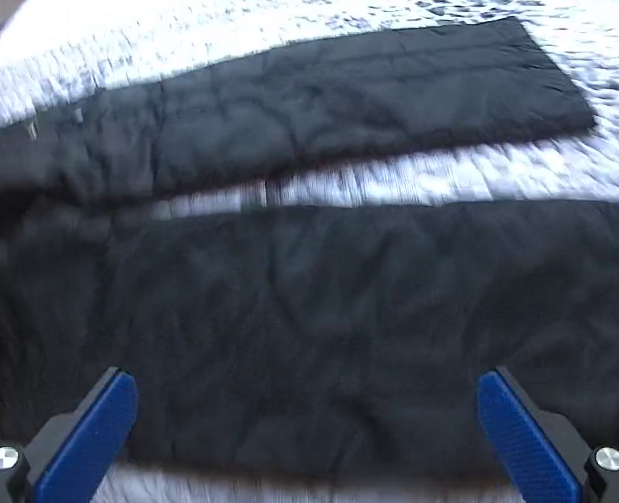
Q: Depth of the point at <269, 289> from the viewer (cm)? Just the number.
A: 29.9
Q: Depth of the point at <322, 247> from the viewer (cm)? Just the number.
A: 30.6
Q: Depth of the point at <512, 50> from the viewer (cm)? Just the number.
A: 37.9
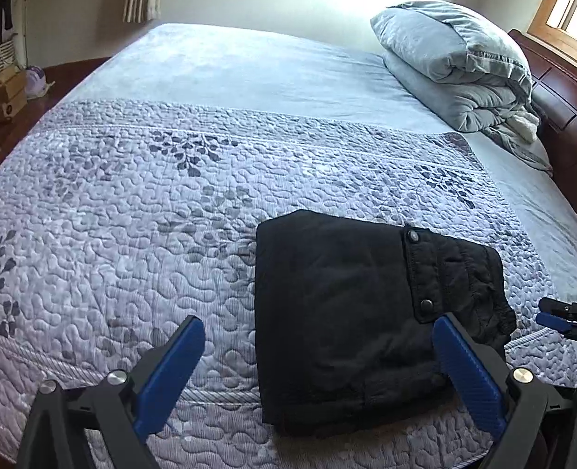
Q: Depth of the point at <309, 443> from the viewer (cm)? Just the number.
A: 24.4
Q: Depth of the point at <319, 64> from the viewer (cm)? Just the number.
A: 103.2
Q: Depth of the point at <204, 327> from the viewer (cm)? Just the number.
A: 30.4
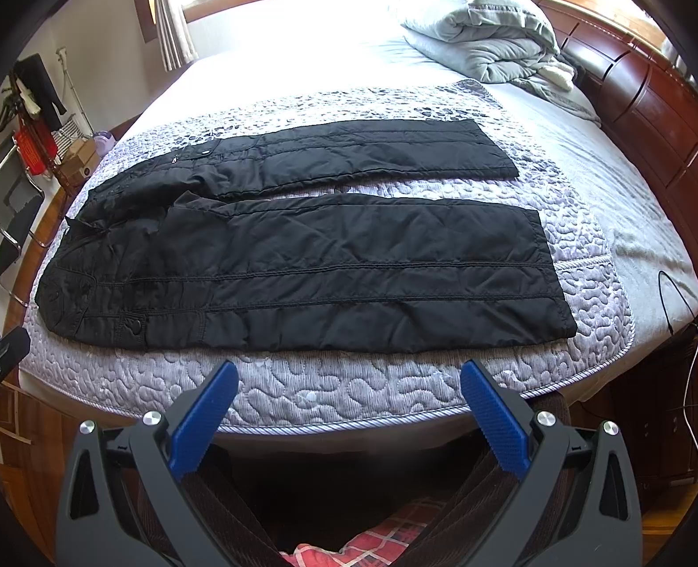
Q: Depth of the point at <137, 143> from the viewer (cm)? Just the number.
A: 56.9
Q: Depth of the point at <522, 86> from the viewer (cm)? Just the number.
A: 67.3
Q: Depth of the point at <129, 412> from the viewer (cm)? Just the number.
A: 23.2
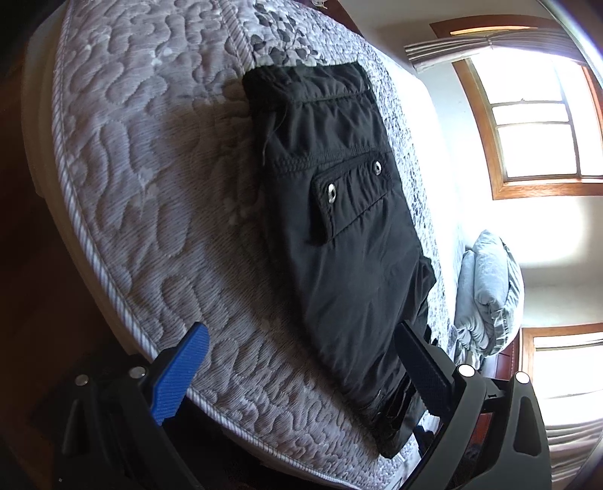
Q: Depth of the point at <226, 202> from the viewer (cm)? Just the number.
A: 15.5
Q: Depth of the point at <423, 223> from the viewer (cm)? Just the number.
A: 56.8
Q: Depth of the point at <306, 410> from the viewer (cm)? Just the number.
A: 20.9
